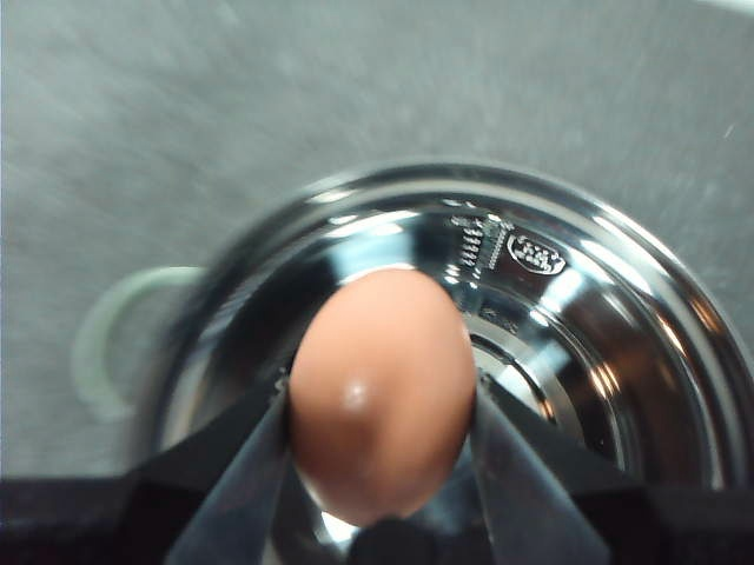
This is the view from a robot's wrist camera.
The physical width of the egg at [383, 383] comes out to 40 mm.
